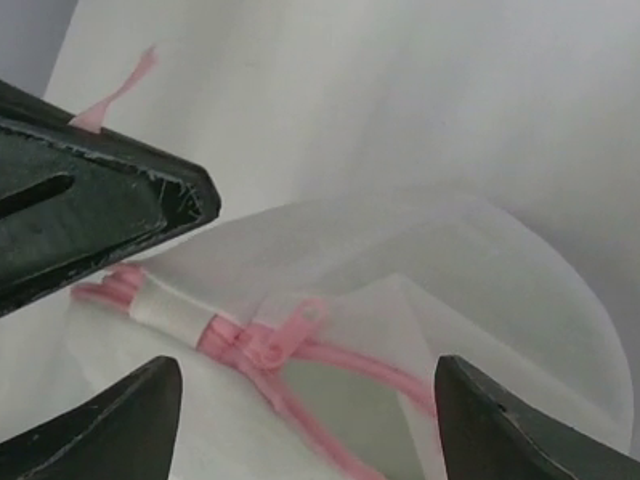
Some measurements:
estimated depth of the slider @ (263, 344): 6 in
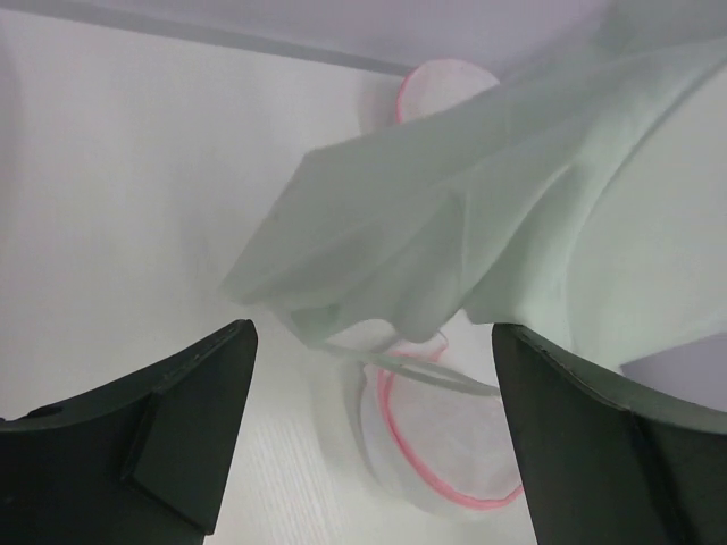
estimated depth of the bra @ (477, 216): 6 in
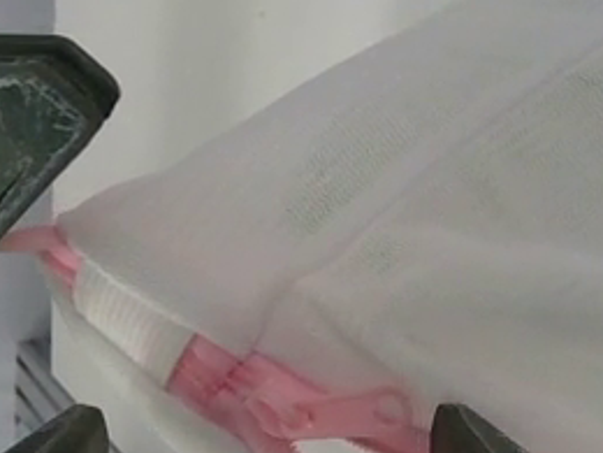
estimated depth of the point at (119, 354): 7 in
